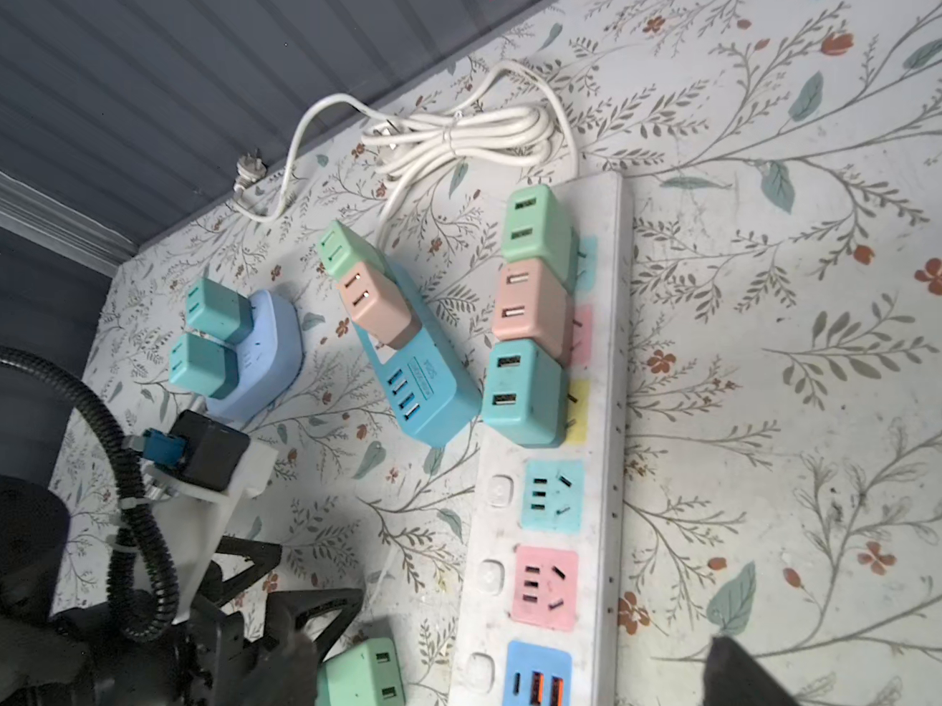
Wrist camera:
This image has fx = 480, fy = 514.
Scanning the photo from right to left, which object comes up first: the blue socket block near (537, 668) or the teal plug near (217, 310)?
the blue socket block
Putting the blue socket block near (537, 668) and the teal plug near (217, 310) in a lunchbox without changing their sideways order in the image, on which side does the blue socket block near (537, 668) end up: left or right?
right
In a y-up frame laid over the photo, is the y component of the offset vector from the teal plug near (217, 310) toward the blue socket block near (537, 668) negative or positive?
negative
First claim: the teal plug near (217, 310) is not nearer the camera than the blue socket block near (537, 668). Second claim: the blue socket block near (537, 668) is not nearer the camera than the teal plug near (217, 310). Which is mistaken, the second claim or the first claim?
the second claim
